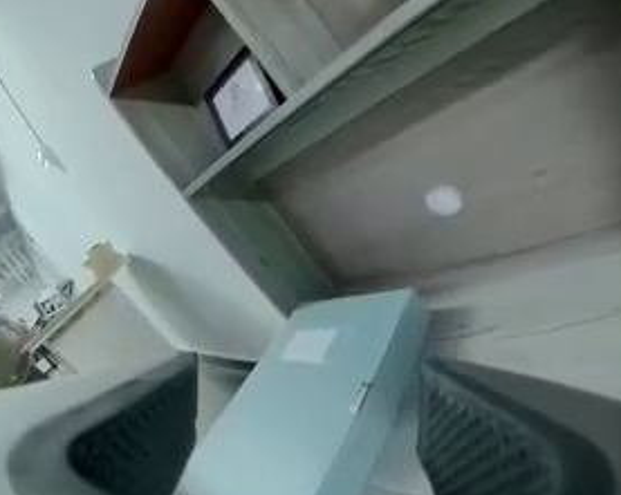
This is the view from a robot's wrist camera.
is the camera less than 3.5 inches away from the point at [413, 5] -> No.
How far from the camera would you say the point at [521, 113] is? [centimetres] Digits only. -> 32.1
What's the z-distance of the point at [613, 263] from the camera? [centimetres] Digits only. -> 32.7
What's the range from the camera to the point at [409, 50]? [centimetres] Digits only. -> 32.2
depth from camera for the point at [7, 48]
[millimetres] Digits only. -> 927
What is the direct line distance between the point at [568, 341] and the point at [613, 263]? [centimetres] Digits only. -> 11.7
